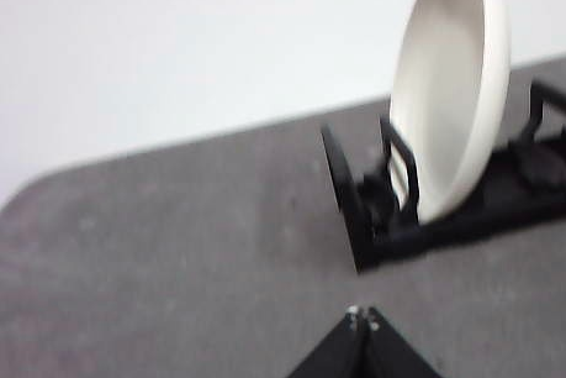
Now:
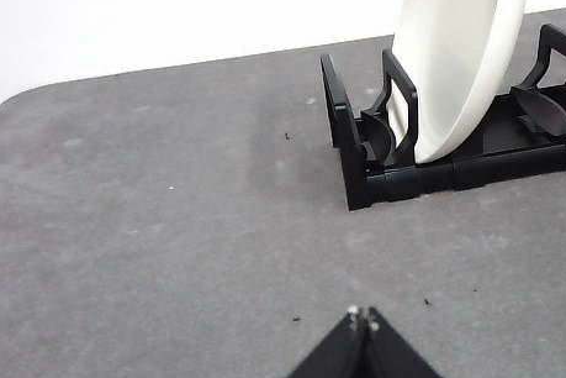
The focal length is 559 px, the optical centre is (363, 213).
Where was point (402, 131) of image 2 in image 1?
[404, 192]
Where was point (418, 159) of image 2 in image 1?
[421, 220]
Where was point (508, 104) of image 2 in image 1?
[507, 159]
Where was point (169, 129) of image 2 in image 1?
[180, 203]
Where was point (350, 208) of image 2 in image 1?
[358, 271]
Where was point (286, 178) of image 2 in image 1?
[295, 245]
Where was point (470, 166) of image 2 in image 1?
[473, 221]
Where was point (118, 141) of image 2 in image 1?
[132, 219]
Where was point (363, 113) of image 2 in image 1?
[365, 176]
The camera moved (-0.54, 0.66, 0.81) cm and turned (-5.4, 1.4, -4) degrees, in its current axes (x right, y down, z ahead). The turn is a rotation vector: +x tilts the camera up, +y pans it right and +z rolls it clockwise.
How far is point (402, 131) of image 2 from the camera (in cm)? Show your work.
Match in image 1: (404, 192)
Lens distortion: small
With the camera's turn undone = (404, 192) rotated by (5.4, -1.4, 4) degrees = (394, 141)
Shift in y = 141 - 131 = 10 px
Pixels from centre = 141 - 213 = -72 px
Depth = (focal length · move down - pixels from centre · move ahead) / shift = (559 · 0.66 - (-72) · 0.81) / 10 = (368.94 - (-58.32)) / 10 = 427.26 / 10 = 42.7 cm
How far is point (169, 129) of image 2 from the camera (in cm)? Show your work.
Match in image 1: (180, 203)
Lens distortion: small
With the camera's turn undone = (180, 203) rotated by (5.4, -1.4, 4) degrees = (166, 136)
Shift in y = 136 - 129 = 7 px, too small to triangulate
Estimated depth ≈ 55.5 cm
